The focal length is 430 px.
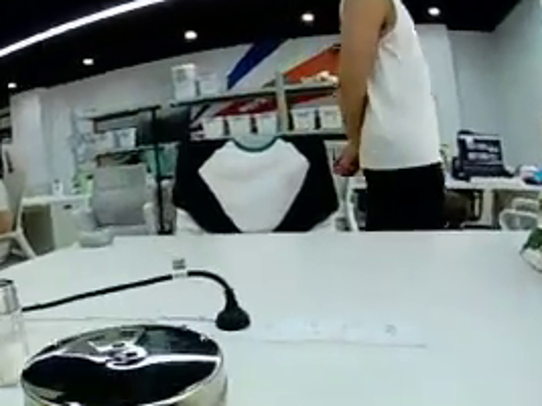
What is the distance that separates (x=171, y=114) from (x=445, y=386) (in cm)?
379.4

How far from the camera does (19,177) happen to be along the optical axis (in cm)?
204.9

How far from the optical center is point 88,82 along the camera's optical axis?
214.01 inches

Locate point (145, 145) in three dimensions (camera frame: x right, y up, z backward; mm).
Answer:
(-1148, 553, -3854)

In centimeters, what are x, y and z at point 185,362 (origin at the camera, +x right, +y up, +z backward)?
(-1.9, -3.8, -9.6)

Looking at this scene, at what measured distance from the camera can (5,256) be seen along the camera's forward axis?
1911mm

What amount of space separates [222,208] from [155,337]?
1092 millimetres

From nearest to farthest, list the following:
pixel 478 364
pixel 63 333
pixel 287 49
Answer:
1. pixel 478 364
2. pixel 63 333
3. pixel 287 49

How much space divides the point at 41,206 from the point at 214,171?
7.896 ft

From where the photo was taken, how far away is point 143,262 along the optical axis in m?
0.765

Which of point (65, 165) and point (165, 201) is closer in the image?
point (165, 201)

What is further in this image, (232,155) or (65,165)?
(65,165)

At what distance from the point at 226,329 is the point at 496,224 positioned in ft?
11.924

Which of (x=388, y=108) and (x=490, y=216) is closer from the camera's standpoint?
(x=388, y=108)

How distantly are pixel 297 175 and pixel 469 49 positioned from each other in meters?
4.554

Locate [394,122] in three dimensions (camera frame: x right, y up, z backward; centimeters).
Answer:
(37.9, 23.9, -123.5)

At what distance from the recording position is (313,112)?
490.4cm

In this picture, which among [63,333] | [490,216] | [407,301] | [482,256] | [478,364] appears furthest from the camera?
[490,216]

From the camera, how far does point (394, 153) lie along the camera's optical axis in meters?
1.245

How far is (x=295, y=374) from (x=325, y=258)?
1.379ft

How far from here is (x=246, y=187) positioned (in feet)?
4.014

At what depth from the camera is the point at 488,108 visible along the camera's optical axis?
457.2cm

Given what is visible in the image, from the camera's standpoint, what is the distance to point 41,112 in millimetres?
5326
